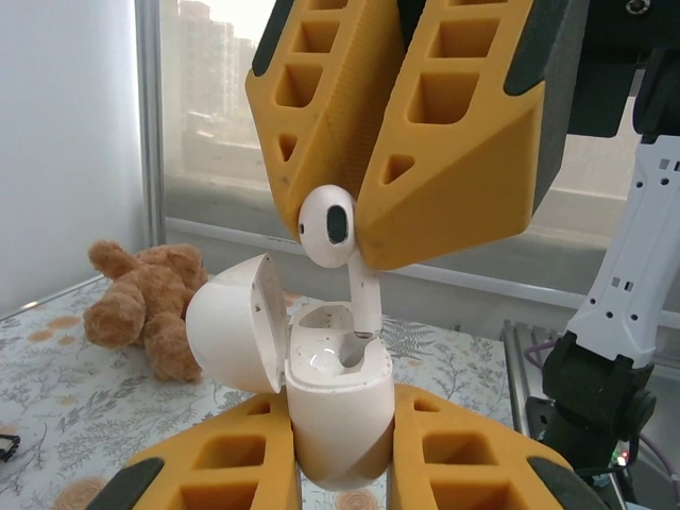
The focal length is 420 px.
<question>With one ping from a sonar on the camera, would it pick up the echo off the lid after the one off the teddy bear?</question>
<answer>no</answer>
<question>Would a gripper entering from the left border of the photo reach the lid sooner than one entering from the right border?</question>
<answer>yes</answer>
<question>Which way, right or left in the image, would the teddy bear be shoved if the white earbud at column 326, row 213 were pushed straight into it?</question>
<answer>left</answer>
<question>If a scanner swept across the photo starting from its left edge, which would it reach first, the teddy bear or the white earbud at column 326, row 213?</question>
<answer>the teddy bear</answer>
<question>Is a small rightward camera yaw a good way to centre the lid?</question>
<answer>no</answer>
<question>A gripper starting at the camera moves straight at a fixed speed. Which of the lid or the teddy bear takes less time to reach?</question>
<answer>the lid</answer>
